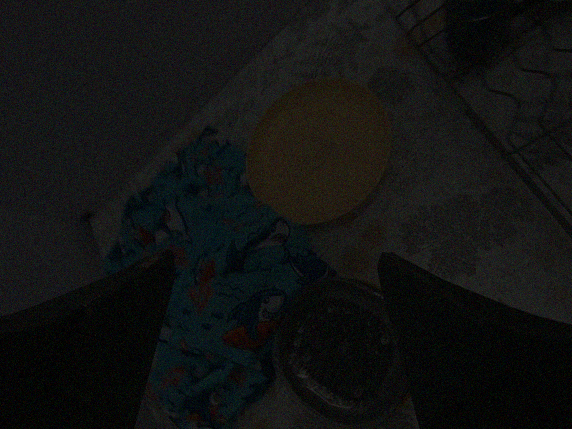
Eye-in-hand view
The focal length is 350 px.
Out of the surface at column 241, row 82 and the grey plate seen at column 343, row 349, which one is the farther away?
I'd go with the surface at column 241, row 82.

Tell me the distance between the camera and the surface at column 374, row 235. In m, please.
The surface at column 374, row 235 sits about 0.417 m away.

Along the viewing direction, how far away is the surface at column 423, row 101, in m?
Depth: 0.424 m.

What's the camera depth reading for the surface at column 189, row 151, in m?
Maybe 0.536 m.

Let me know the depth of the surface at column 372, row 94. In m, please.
Depth: 0.427 m.

